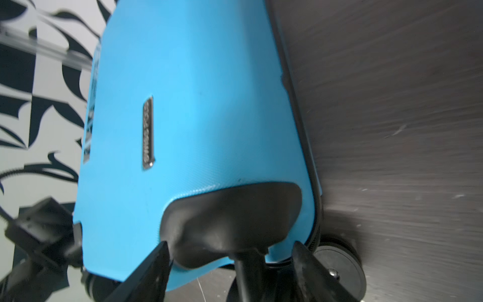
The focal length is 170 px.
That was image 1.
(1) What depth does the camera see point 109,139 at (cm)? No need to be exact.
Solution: 19 cm
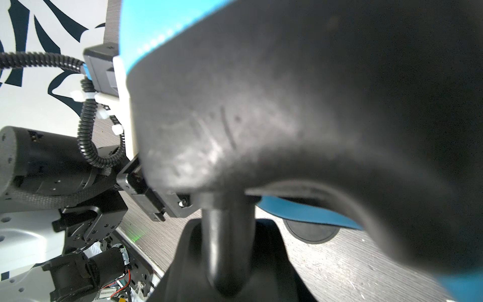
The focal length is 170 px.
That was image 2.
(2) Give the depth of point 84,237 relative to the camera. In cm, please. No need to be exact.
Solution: 20 cm
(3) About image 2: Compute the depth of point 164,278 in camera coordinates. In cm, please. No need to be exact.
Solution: 7 cm
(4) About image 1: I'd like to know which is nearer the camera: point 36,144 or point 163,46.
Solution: point 163,46
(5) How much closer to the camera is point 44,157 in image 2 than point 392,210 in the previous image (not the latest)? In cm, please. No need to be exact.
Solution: 5 cm
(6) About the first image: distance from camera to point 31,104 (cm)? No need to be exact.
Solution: 54 cm
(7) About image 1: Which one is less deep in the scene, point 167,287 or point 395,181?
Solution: point 167,287
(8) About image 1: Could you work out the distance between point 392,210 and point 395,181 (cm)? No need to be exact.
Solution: 3 cm
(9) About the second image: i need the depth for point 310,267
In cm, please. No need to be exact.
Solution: 21 cm
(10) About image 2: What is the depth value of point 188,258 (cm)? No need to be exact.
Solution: 6 cm
